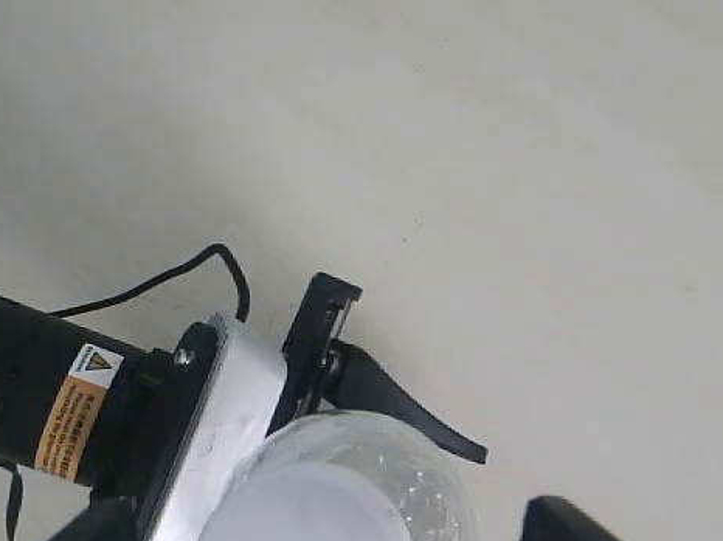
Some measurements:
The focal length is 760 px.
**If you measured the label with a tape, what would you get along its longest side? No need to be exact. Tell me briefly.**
Roughly 5 centimetres at its longest.

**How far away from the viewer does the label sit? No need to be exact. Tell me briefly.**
The depth is 27 centimetres.

